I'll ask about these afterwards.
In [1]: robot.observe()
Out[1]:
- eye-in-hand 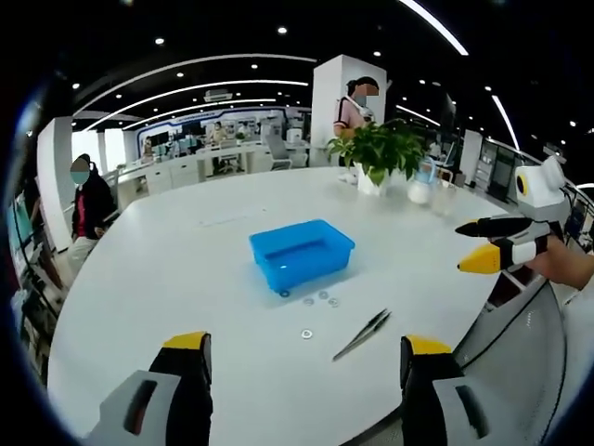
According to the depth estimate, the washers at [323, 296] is 12.5 inches from the camera.
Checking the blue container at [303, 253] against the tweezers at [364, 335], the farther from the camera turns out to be the blue container.
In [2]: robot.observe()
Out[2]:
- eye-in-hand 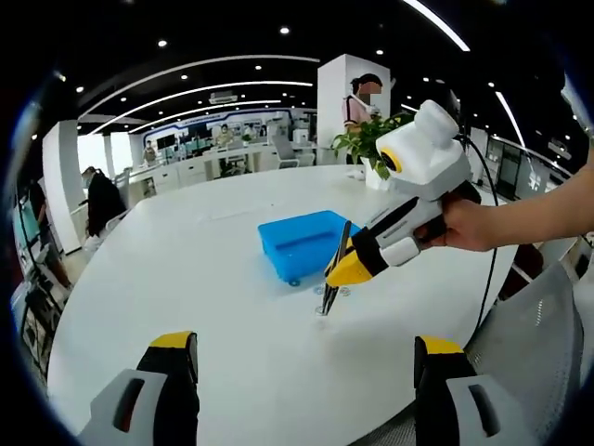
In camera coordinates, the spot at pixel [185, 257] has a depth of 14.4 inches.
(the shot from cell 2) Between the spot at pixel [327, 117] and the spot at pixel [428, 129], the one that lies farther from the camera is the spot at pixel [327, 117].
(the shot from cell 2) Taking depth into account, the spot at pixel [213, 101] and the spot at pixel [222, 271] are 205.1 inches apart.
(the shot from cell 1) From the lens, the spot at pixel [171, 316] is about 9.8 inches away.
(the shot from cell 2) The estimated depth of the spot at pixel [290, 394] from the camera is 6.3 inches.
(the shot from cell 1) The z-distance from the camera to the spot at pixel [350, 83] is 45.2 inches.
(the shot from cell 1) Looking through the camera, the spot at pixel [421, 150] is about 24.5 inches away.
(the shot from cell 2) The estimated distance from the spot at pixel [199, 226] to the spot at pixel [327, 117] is 120.2 inches.
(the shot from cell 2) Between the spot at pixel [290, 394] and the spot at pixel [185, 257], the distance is 13.6 inches.
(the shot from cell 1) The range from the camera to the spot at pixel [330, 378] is 7.7 inches.
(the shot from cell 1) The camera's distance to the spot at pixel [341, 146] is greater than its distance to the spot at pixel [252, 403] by 21.5 inches.
